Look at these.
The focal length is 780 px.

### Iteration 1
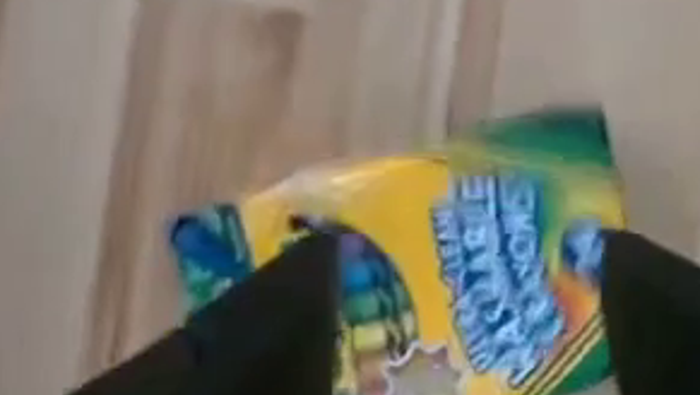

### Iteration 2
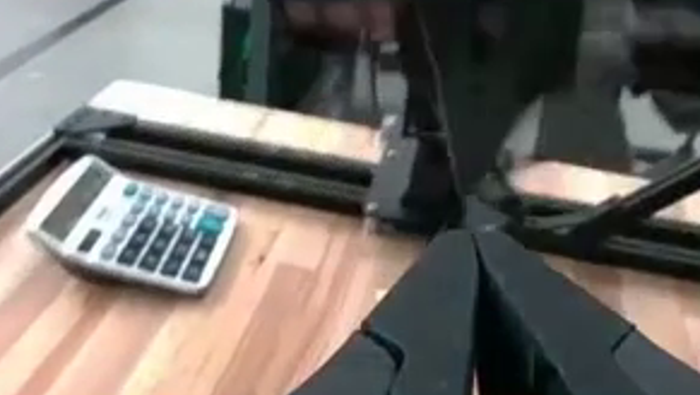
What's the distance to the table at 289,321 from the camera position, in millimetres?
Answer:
630 millimetres
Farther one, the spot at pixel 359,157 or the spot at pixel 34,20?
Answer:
the spot at pixel 34,20
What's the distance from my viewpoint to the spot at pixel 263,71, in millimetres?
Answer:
2028 millimetres
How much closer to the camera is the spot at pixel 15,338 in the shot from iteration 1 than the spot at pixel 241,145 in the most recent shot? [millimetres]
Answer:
607 millimetres
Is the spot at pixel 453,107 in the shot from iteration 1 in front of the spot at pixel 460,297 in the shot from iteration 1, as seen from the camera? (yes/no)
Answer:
no
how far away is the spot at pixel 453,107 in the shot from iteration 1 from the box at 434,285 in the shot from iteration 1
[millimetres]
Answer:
59 millimetres
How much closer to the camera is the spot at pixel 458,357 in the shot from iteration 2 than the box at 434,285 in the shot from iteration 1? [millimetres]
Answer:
126 millimetres
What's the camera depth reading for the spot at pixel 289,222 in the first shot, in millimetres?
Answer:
198 millimetres
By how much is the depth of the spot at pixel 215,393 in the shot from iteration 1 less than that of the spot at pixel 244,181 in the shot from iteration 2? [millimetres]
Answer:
710 millimetres
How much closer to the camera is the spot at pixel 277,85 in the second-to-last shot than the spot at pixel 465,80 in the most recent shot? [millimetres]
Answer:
101 millimetres
